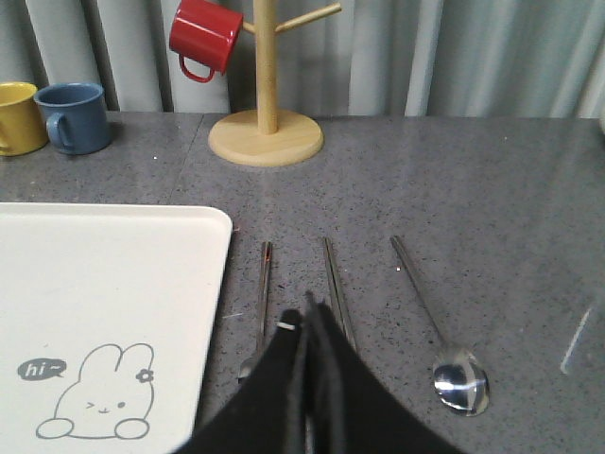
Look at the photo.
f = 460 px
fingertips to the slim silver utensil seen at (261, 314), forward component along the tool axis only? -> 0.216 metres.
After a 0.1 metres push forward along its pointing axis, is the end effector still shy of the tray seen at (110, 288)? (yes/no) -> Yes.
Please say if the tray is on the left or right of the tool. -> Left.
